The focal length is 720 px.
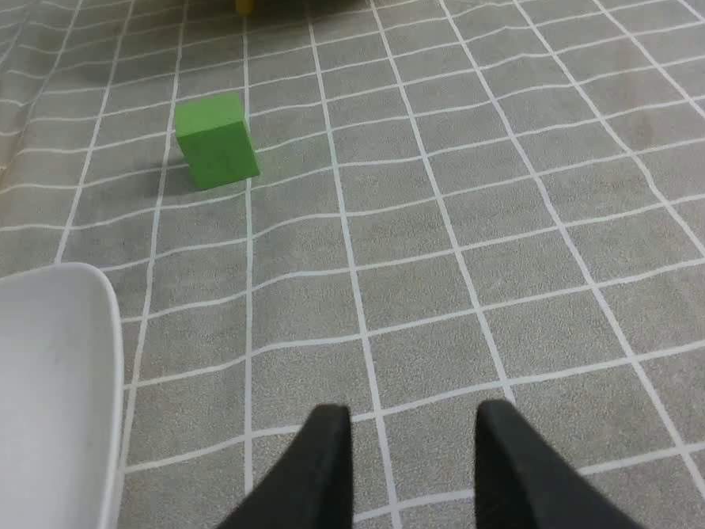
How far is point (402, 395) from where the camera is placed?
0.268m

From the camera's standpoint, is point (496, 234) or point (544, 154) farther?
point (544, 154)

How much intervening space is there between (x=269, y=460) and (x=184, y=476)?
31 mm

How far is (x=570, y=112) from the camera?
390 millimetres

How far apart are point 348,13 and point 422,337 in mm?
330

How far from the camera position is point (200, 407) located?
11.09 inches

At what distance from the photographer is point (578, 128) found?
37.8cm

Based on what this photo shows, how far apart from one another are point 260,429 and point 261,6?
0.404 metres

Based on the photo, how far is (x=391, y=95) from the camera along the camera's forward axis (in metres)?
0.436

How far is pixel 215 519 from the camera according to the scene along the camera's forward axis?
0.801 ft

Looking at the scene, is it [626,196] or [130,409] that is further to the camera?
[626,196]

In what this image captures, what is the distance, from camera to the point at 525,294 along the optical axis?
29.7 cm

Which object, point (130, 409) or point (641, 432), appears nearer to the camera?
point (641, 432)

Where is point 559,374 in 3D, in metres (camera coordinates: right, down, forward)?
(0.077, 0.041, 0.263)

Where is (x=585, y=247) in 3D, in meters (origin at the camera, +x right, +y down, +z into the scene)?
(0.102, -0.007, 0.311)

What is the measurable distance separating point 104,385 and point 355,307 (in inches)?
4.07

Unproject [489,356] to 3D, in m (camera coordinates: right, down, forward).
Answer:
(0.053, 0.036, 0.275)

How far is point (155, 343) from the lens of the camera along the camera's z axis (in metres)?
0.313

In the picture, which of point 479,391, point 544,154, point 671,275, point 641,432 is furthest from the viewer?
point 544,154

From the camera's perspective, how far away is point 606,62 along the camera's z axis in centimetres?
42.2

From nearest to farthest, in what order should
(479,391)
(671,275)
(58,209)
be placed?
(479,391) → (671,275) → (58,209)

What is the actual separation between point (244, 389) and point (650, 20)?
0.349 m

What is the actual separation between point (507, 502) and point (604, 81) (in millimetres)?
366
